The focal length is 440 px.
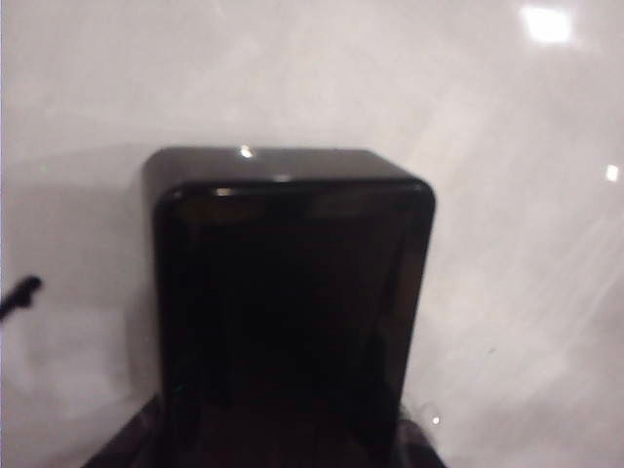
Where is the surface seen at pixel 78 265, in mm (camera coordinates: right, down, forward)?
(-51, 6, 93)

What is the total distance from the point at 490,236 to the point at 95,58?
96mm

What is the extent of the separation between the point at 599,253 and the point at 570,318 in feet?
0.070

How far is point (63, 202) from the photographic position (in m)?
0.088

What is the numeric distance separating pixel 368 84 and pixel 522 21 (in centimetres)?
3.7

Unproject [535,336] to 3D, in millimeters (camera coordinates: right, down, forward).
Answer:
(64, 30, 133)

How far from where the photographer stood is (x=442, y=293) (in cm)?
11.6

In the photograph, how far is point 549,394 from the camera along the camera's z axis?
14.4 cm

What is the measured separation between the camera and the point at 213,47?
0.271 feet

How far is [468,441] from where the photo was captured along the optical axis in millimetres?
142

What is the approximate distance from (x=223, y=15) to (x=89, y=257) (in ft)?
0.183

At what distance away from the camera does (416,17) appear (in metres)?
0.090

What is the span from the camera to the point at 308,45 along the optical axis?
8.7 cm

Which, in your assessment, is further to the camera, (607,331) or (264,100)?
(607,331)

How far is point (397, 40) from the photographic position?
91 mm

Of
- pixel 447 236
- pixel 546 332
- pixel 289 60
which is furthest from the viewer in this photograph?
pixel 546 332

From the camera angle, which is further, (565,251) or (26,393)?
(565,251)
